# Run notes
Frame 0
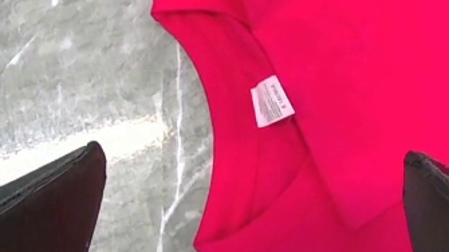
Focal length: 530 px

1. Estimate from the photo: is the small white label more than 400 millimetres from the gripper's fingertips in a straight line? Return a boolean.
False
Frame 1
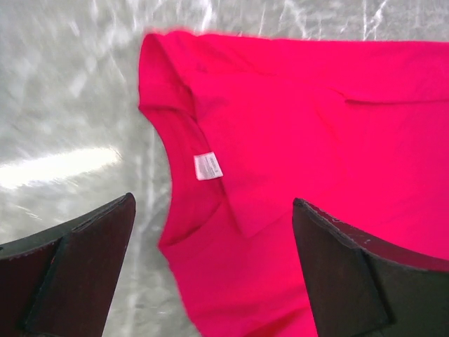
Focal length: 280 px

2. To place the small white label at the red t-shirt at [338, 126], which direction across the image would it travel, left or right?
Right.
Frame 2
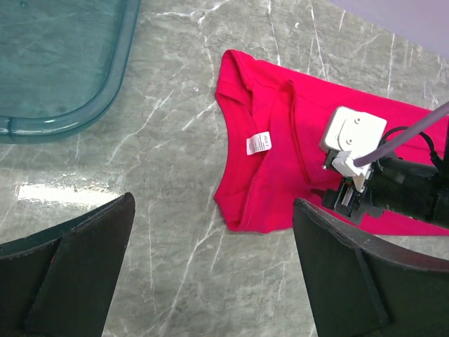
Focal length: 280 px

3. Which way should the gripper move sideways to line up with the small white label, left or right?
Right.
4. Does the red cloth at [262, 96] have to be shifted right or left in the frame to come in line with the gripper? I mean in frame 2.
Left.
